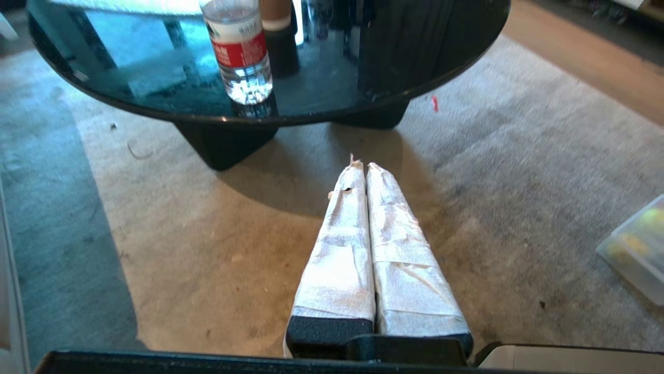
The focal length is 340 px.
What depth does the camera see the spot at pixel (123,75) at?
The camera is 48.7 centimetres from the spot at pixel (123,75).
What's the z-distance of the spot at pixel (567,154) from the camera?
96.3 centimetres from the camera.
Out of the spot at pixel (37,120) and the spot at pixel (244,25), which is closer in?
That would be the spot at pixel (244,25).
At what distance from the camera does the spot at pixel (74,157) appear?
Looks like 95.3 centimetres.
